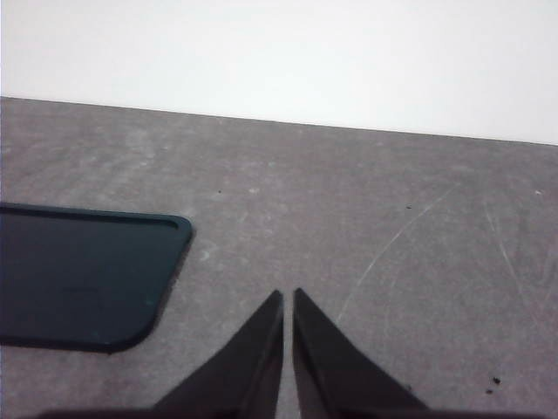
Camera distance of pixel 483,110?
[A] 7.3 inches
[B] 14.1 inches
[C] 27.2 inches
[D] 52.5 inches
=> [C] 27.2 inches
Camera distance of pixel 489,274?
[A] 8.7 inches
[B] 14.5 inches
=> [B] 14.5 inches
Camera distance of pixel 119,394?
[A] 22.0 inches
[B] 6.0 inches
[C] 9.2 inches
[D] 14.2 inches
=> [C] 9.2 inches
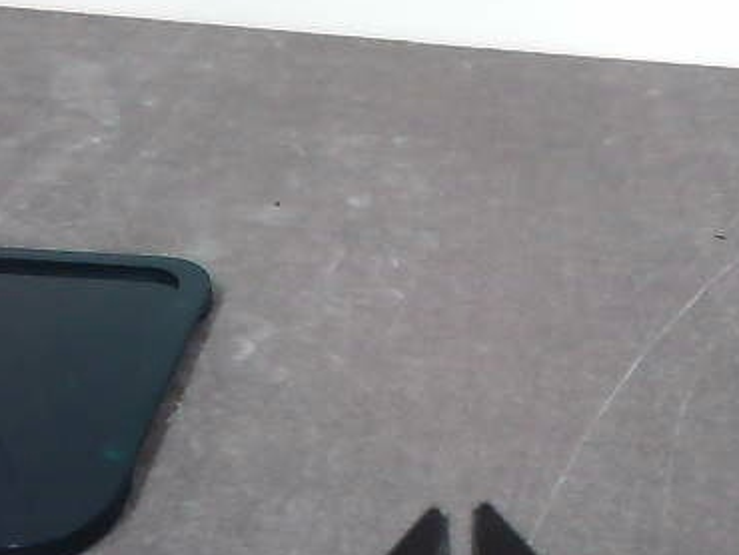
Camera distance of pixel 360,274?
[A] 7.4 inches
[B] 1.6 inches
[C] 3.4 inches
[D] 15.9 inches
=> [D] 15.9 inches
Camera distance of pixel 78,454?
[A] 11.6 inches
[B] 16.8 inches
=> [A] 11.6 inches
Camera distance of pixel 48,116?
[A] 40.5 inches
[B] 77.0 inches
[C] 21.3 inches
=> [C] 21.3 inches
